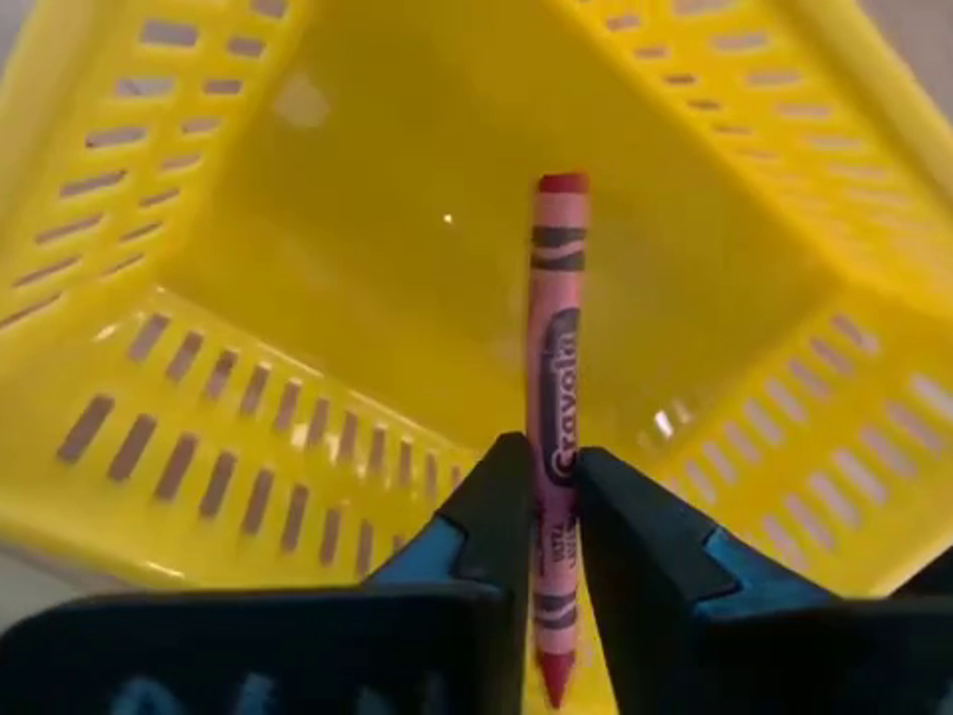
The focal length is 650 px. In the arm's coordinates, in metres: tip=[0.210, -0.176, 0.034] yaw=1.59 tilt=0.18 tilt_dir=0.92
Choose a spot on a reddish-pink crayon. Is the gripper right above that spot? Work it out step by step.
Reddish-pink crayon: at (554, 398)
Spot straight below the gripper: (528, 353)
Offset right in the image ≈ -0.004 m
Offset up in the image ≈ 0.015 m (as if seen from straight overhead; perspective puts the point's pixel below the landing spot)
Image right, in the arm's axes = (cos(yaw), sin(yaw)) = (cos(1.59), sin(1.59)) = (-0.019, 1.000)
Image up, in the arm's axes = (-sin(yaw), cos(yaw)) = (-1.000, -0.019)
Move = offset right * image right + offset up * image up = -0.004 * (-0.019, 1.000) + 0.015 * (-1.000, -0.019) = (-0.015, -0.004) m
Target = tip + move = (0.210, -0.176) + (-0.015, -0.004) = (0.195, -0.180) m
Distance to move = sqrt((-0.015)^2 + (-0.004)^2) = 0.016 m
Lined up (within 0.02 m)? 0.016 < 0.02, so yes
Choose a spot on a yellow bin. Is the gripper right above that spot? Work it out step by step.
Yellow bin: at (259, 298)
Spot straight below the gripper: (528, 353)
Offset right in the image ≈ -0.056 m
Offset up in the image ≈ 0.017 m
Image right, in the arm's axes = (cos(yaw), sin(yaw)) = (cos(1.59), sin(1.59)) = (-0.019, 1.000)
Image up, in the arm's axes = (-sin(yaw), cos(yaw)) = (-1.000, -0.019)
Move = offset right * image right + offset up * image up = -0.056 * (-0.019, 1.000) + 0.017 * (-1.000, -0.019) = (-0.016, -0.056) m
Target = tip + move = (0.210, -0.176) + (-0.016, -0.056) = (0.194, -0.232) m
Distance to move = sqrt((-0.016)^2 + (-0.056)^2) = 0.058 m
Lined up (within 0.02 m)? 0.058 >= 0.02, so no
